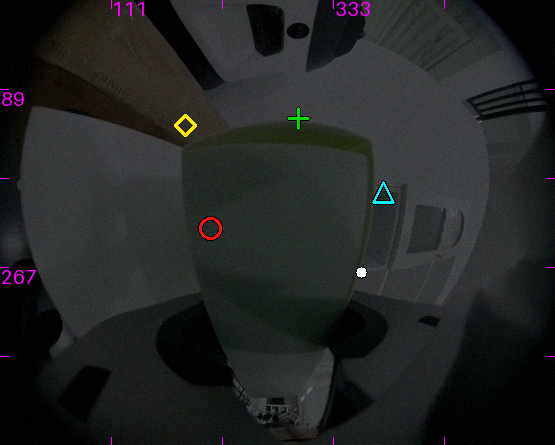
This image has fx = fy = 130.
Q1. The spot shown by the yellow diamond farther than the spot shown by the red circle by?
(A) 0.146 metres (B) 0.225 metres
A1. (A)

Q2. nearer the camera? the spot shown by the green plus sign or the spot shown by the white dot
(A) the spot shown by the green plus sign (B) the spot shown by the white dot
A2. (B)

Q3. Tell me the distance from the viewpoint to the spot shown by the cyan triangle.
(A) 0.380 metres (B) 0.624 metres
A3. (A)

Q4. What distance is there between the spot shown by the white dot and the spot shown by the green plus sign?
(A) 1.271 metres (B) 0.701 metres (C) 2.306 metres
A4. (B)

